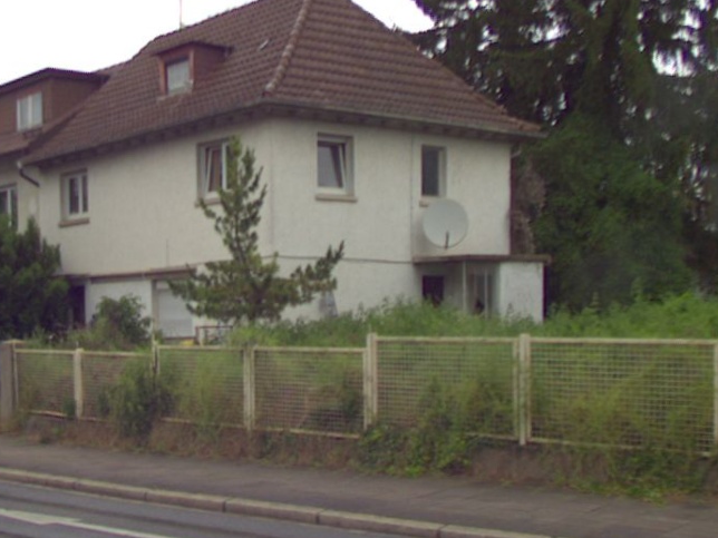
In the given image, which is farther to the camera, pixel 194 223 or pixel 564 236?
pixel 564 236

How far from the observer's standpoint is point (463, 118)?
2623cm

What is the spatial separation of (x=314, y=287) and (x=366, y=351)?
10.3 meters

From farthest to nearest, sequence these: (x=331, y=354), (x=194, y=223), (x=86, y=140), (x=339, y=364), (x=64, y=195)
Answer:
(x=64, y=195), (x=86, y=140), (x=194, y=223), (x=331, y=354), (x=339, y=364)

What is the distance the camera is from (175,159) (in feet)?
81.4

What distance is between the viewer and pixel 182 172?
970 inches

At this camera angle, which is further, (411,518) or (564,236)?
(564,236)

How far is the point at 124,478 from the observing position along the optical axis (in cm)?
1178

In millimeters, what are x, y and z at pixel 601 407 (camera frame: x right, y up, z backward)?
(2256, -1294, -11287)

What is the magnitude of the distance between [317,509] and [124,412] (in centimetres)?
611

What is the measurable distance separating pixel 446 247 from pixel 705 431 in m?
14.3

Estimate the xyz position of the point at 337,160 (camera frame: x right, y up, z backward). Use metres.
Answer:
(-0.54, 2.29, -24.80)

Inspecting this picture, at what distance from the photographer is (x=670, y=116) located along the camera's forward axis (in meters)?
35.3

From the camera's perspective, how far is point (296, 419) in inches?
538

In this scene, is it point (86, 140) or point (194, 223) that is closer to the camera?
point (194, 223)

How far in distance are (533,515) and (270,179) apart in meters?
14.3

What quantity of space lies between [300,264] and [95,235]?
6689 mm

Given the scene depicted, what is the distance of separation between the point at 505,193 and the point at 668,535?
19.9m

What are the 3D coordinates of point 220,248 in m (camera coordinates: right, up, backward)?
(-2.96, 0.43, -23.73)

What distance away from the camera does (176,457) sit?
1334 centimetres

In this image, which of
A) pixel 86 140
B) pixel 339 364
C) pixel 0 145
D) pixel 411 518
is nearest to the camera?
pixel 411 518

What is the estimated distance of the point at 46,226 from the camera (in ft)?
94.7

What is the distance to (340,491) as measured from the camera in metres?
10.3
